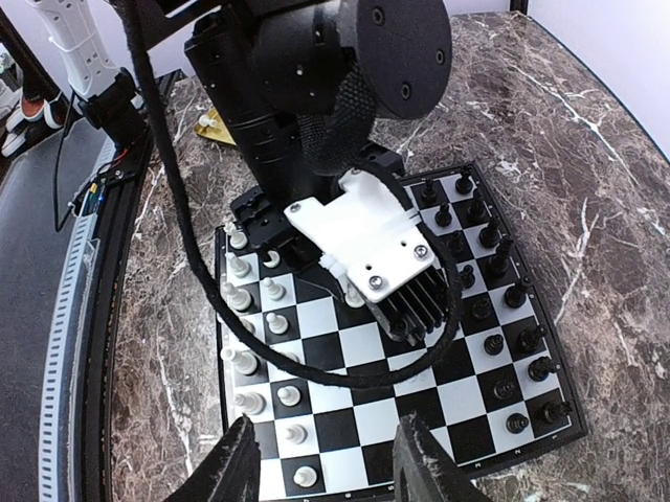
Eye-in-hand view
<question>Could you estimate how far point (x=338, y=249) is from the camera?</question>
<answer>The depth is 0.157 meters.</answer>
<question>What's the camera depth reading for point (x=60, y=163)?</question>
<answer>About 0.571 meters from the camera.</answer>
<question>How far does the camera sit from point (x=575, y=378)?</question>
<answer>Estimated at 0.236 meters.</answer>
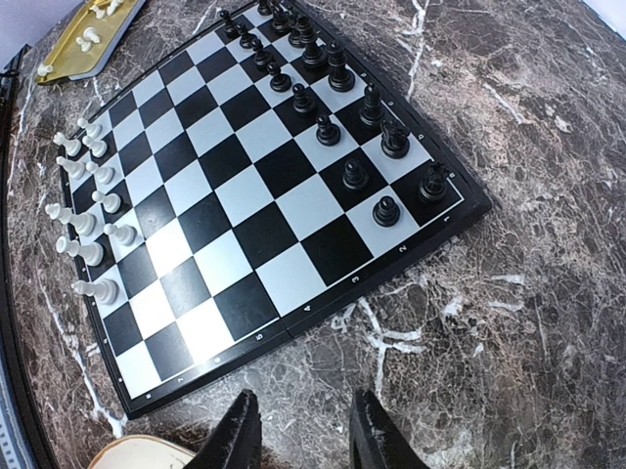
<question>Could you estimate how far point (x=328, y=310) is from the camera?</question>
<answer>The depth is 0.185 meters.</answer>
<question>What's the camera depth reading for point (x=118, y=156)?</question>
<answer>About 0.252 meters from the camera.</answer>
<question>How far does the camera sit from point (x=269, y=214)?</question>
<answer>Estimated at 0.206 meters.</answer>
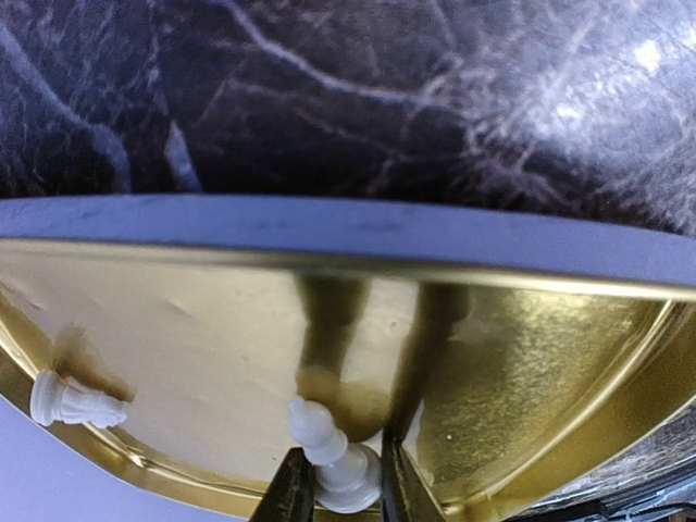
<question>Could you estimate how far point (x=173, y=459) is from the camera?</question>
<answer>The depth is 0.134 meters.</answer>
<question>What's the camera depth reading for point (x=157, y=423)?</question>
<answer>About 0.102 meters from the camera.</answer>
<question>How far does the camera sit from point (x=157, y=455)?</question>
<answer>Estimated at 0.136 meters.</answer>
